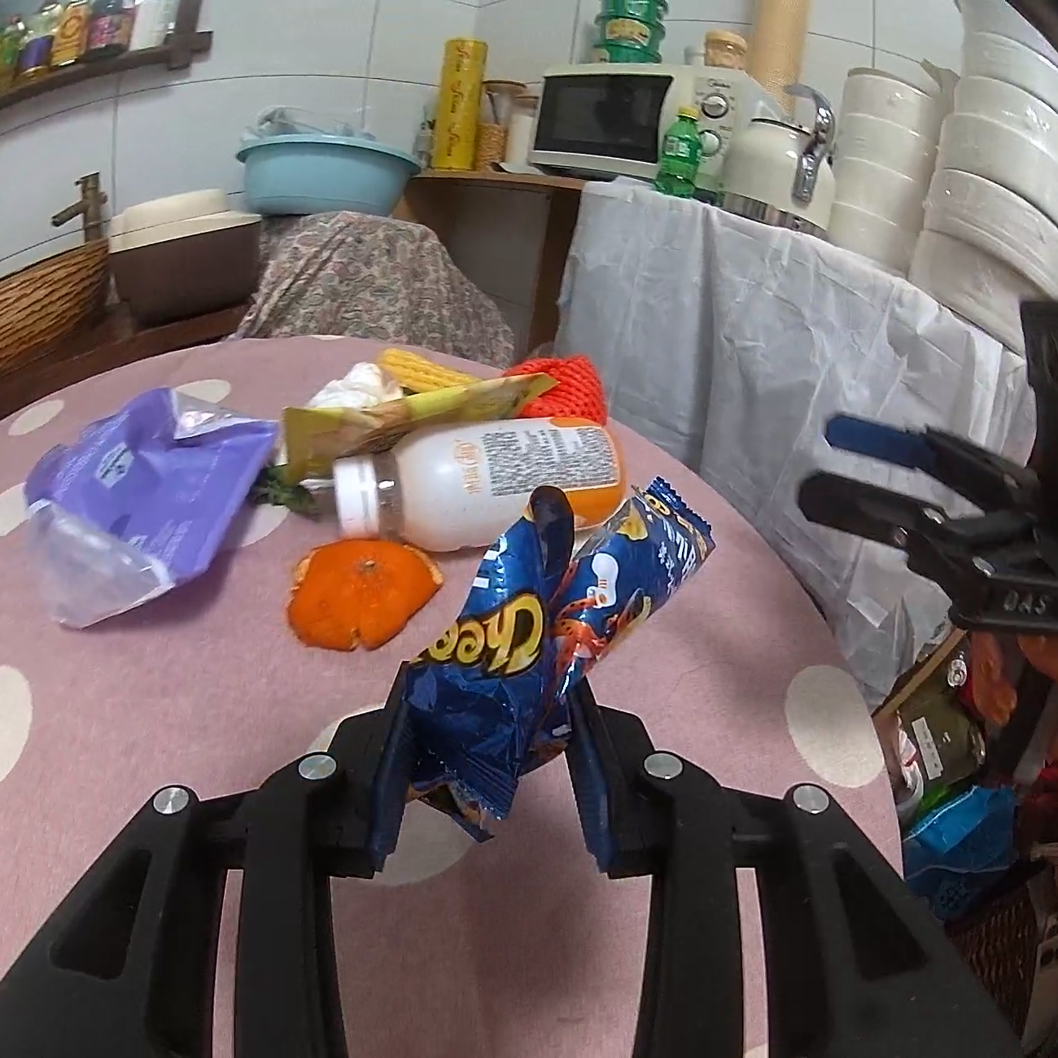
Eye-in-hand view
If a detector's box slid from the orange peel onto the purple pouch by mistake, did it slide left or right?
left
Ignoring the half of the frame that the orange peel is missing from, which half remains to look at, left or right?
left
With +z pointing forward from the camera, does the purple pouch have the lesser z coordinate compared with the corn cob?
yes
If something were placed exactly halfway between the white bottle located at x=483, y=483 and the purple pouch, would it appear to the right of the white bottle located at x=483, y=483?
no
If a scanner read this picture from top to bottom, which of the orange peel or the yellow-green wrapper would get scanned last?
the orange peel
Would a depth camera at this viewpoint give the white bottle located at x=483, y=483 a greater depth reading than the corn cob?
no
